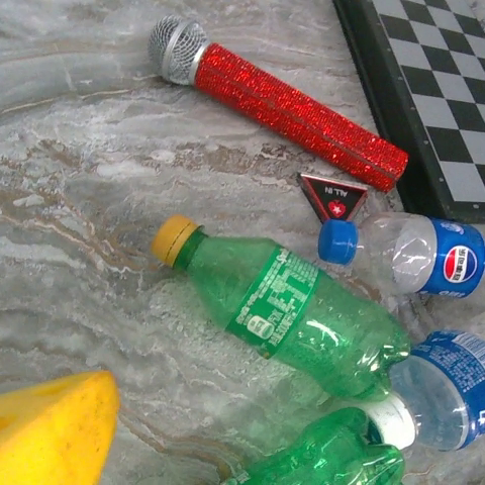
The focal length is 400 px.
<question>If the photo were flipped upside down, which of the blue-labelled bottle seen at <408, 253> or the blue label seen at <464, 358> would end up nearer the top edge? Return JSON.</question>
<answer>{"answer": "the blue label"}</answer>
<question>After a horizontal flip of the picture, which one should I tell a viewer is the leftmost, the blue-labelled bottle seen at <408, 253> or the green bottle seen at <262, 293>? Return JSON.</question>
<answer>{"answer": "the blue-labelled bottle"}</answer>
<question>Which way would a fan aimed from the blue label seen at <464, 358> at the green bottle seen at <262, 293> push the air, left or right as seen by the camera? Return JSON.</question>
<answer>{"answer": "left"}</answer>
